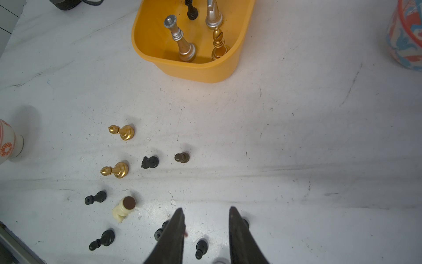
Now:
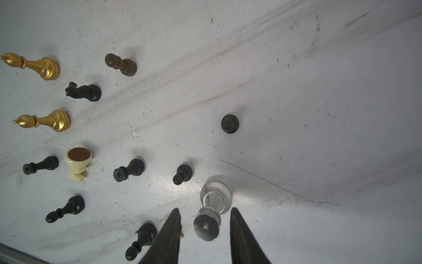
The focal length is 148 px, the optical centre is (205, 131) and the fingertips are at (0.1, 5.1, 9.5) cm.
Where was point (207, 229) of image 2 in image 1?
out of view
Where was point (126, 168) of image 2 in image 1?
[162, 230]
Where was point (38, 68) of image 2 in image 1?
[123, 133]
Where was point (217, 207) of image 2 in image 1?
out of view
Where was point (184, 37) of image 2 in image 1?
[226, 155]
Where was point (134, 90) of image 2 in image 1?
[182, 172]
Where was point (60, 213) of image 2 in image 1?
[99, 244]
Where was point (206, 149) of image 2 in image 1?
[221, 235]
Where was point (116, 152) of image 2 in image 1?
[155, 209]
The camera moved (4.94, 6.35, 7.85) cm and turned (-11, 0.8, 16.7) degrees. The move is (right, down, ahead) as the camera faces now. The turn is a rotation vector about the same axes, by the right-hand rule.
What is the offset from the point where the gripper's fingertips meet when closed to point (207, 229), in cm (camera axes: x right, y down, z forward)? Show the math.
In image 1: out of view, so can't triangulate
Depth by eye ~ 9.6 cm
Right of the camera ~ 0.2 cm
Down from the camera ~ 5.9 cm
Offset = (right, down, depth) - fingertips = (0.2, 5.9, 9.6) - (0.1, 5.1, 9.5) = (0.1, 0.8, 0.1) cm
Would the fingertips close on that exact spot? yes
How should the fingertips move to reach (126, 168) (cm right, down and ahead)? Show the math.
In image 1: (162, 230)
Lens distortion: small
With the camera's turn undone = (162, 230) rotated by (11, -0.8, -16.7) degrees = (188, 201)
Shift in x = 188 - 126 = 62 px
Pixels from centre = 188 - 205 = -17 px
Depth = (focal length * move right - pixels from centre * move ahead) / shift = (148 * 4.94 - (-17) * 7.85) / 62 = (731.12 - (-133.45)) / 62 = 864.57 / 62 = 13.9 cm
Right of the camera ~ -7.4 cm
Down from the camera ~ 3.2 cm
Offset = (right, down, depth) - fingertips = (-7.4, 3.2, 13.9) - (0.1, 5.1, 9.5) = (-7.5, -1.9, 4.4) cm
Would the fingertips close on that exact spot? no
